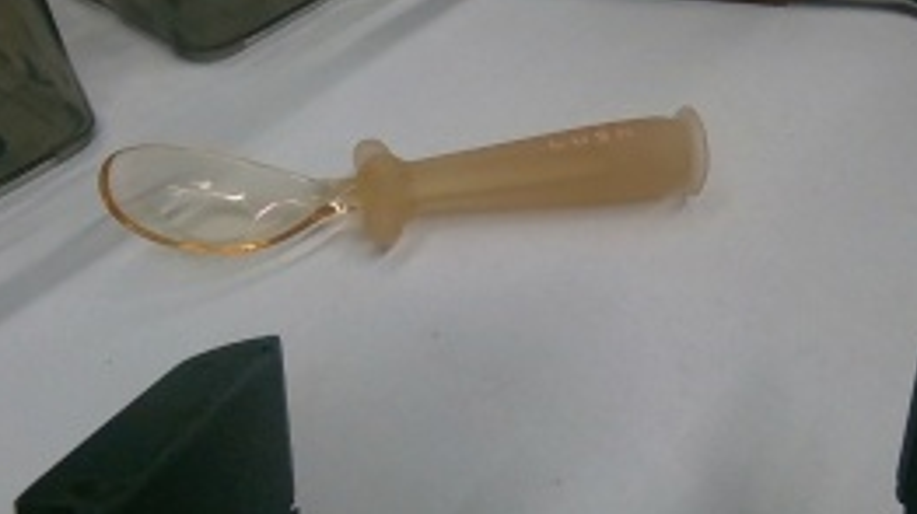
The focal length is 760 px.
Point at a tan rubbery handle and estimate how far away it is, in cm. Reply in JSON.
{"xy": [635, 159], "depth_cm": 17.7}
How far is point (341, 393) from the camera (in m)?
0.147
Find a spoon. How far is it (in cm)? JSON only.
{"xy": [215, 204], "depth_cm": 17.3}
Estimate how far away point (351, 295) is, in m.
0.161
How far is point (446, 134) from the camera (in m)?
0.195
